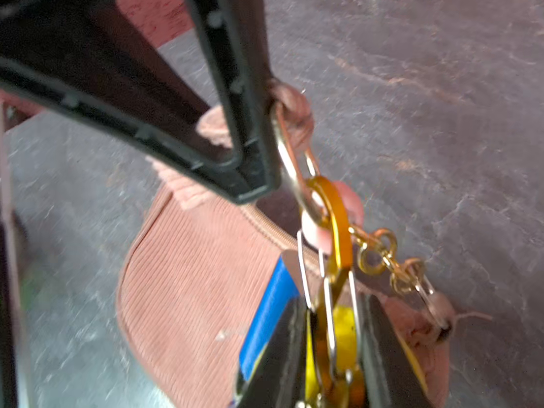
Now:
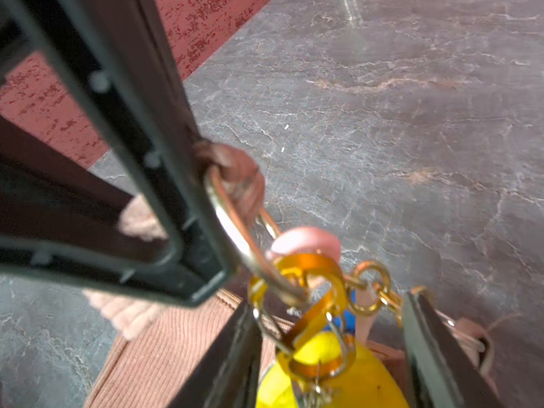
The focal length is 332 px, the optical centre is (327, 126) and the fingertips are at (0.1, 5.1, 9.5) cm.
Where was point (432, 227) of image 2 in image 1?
[405, 206]
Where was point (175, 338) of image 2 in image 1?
[197, 223]
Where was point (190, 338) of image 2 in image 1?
[209, 227]
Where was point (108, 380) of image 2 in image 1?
[145, 239]
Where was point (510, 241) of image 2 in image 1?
[459, 232]
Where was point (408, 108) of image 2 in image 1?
[409, 107]
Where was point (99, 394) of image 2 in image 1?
[138, 248]
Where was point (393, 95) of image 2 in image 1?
[400, 92]
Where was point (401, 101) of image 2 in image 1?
[405, 99]
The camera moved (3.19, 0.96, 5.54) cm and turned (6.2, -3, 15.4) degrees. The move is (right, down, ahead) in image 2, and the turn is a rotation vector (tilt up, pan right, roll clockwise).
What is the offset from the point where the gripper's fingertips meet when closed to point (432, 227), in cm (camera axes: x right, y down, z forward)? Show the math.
Match in image 1: (405, 206)
Lens distortion: small, but non-square pixels can throw off triangulation
Estimated depth ≈ 24.5 cm
Right of the camera ≈ 7.8 cm
Down from the camera ≈ 6.9 cm
Offset = (right, down, depth) - fingertips = (7.8, 6.9, 24.5) - (0.1, 5.1, 9.5) = (7.7, 1.8, 15.0) cm
Between the fingers? no
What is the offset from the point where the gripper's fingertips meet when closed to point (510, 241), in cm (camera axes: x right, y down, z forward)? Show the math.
Match in image 1: (459, 232)
Lens distortion: small, but non-square pixels can throw off triangulation
Estimated depth ≈ 22.2 cm
Right of the camera ≈ 12.2 cm
Down from the camera ≈ 7.2 cm
Offset = (right, down, depth) - fingertips = (12.2, 7.2, 22.2) - (0.1, 5.1, 9.5) = (12.1, 2.1, 12.7) cm
Between the fingers? no
